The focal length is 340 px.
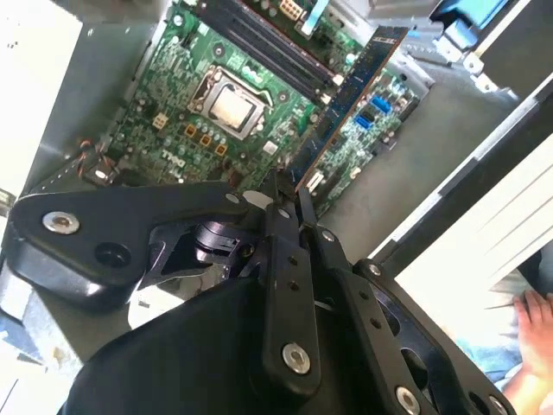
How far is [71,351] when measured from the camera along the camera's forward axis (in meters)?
0.059

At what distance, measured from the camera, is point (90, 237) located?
0.227 feet

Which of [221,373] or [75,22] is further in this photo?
[75,22]

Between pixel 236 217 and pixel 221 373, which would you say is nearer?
pixel 221 373

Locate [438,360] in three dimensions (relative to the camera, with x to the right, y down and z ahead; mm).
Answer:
(43, 40, 89)

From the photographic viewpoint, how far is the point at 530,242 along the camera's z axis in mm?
481

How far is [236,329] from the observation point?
7.2 centimetres

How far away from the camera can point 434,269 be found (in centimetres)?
48.2

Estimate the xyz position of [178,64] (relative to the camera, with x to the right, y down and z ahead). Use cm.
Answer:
(-9.5, -13.9, 33.1)

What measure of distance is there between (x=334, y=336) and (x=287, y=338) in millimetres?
21

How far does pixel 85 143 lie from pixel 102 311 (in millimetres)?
288

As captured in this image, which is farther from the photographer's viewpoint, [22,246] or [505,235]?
[505,235]

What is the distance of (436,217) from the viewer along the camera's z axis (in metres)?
0.238

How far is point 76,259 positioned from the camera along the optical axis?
0.063 meters

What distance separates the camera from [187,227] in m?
0.095

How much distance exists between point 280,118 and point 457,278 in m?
0.356

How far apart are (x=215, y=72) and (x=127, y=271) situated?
30.2cm

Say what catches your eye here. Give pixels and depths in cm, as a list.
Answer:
- ram (354, 95): 14.6 cm
- green motherboard (164, 130): 35.8 cm
